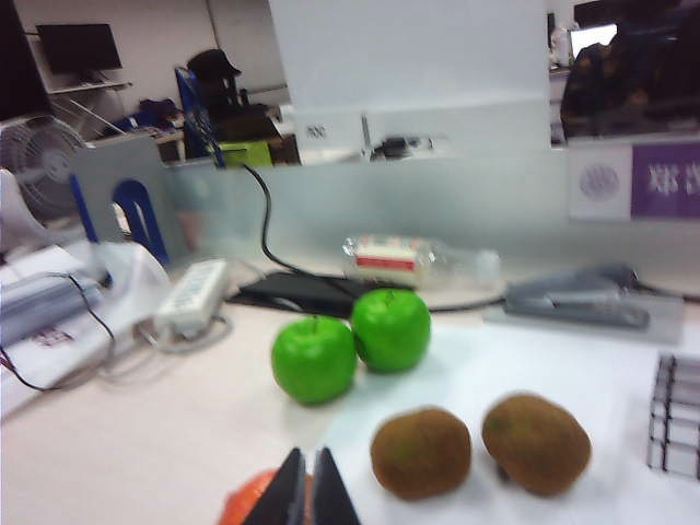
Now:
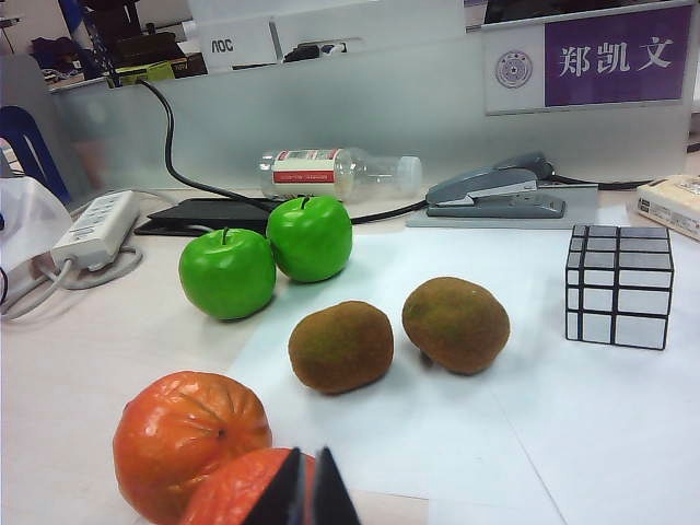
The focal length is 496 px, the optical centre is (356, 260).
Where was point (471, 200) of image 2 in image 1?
[552, 304]
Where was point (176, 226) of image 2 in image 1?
[263, 298]
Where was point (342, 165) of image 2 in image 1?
[423, 256]
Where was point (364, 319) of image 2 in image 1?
[445, 430]
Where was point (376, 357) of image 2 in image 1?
[455, 468]
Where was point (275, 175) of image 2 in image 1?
[358, 260]
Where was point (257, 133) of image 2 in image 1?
[343, 218]
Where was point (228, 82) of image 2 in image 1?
[321, 175]
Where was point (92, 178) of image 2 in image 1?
[189, 244]
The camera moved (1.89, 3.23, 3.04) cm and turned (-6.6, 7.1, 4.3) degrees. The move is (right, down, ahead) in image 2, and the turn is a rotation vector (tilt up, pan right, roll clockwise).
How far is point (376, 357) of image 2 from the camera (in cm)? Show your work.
Match in image 1: (455, 468)
Lens distortion: small
Corrected for the turn = (455, 468) rotated by (6.6, -7.1, -4.3) degrees = (402, 395)
Parallax in y = 395 − 357 = 38 px
Pixels from centre = 395 − 260 = 135 px
Depth = (focal length × move down − pixels from centre × move ahead) ÷ parallax = (496 × 3.23 − 135 × 3.04) ÷ 38 = (1602.08 − 410.4) ÷ 38 = 1191.68 ÷ 38 = 31.4 cm
